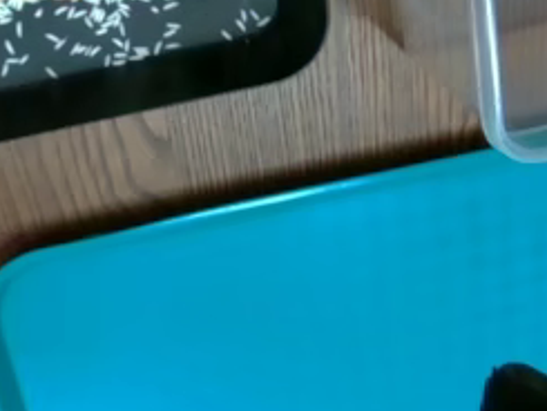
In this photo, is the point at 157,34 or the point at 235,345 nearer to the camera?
the point at 157,34

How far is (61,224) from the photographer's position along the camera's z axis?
34.9 cm

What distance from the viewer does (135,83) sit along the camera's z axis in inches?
12.49

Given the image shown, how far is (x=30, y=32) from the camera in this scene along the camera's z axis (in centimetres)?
29.9

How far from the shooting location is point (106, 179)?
345 mm

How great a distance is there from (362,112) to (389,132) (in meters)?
0.019

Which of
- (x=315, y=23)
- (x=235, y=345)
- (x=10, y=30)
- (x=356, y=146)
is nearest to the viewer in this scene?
(x=10, y=30)

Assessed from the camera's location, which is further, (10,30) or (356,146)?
(356,146)

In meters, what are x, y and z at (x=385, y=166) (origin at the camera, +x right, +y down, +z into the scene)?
(0.054, -0.021, 0.382)

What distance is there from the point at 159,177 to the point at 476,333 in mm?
208

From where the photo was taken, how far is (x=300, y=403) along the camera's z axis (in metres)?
0.435

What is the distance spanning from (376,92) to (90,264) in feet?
0.539

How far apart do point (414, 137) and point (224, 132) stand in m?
0.097

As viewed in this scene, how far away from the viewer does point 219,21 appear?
32.1cm

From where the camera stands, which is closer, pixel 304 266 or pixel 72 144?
pixel 72 144

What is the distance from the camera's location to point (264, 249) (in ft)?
1.257

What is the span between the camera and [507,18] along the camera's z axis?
0.363 metres

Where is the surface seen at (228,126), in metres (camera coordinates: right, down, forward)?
(-0.022, -0.038, 0.349)

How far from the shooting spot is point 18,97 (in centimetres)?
31.0

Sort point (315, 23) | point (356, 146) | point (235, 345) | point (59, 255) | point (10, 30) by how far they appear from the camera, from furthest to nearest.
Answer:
point (235, 345) > point (356, 146) > point (59, 255) > point (315, 23) > point (10, 30)

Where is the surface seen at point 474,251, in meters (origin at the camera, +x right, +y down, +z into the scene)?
(0.104, 0.023, 0.417)

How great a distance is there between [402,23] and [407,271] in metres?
0.136

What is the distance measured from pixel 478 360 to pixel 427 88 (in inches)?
6.82
